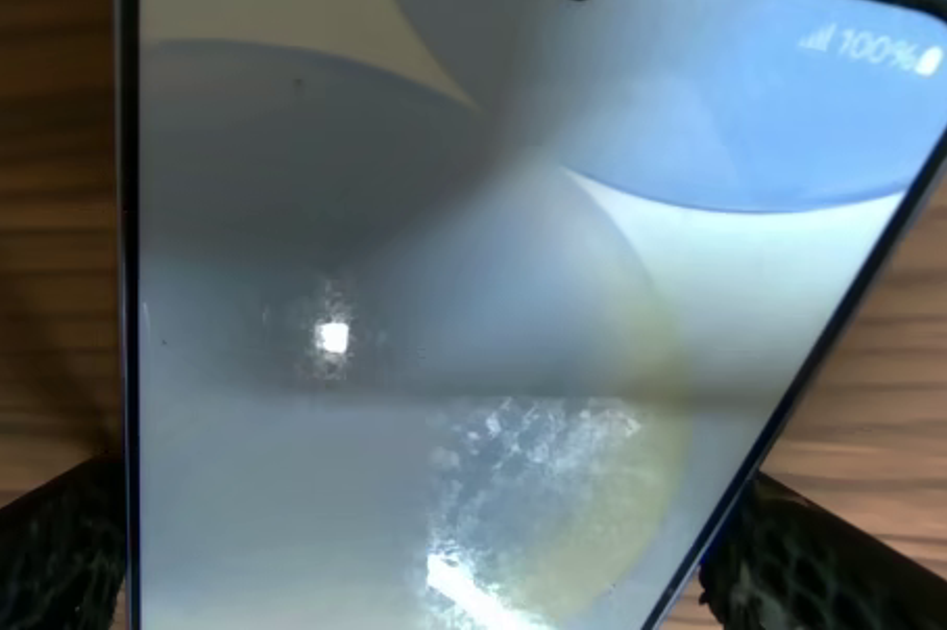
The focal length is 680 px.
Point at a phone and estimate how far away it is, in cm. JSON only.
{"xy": [543, 130], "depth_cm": 6.5}
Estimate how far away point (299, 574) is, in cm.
9.2
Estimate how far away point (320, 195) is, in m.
0.069
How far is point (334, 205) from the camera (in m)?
0.069
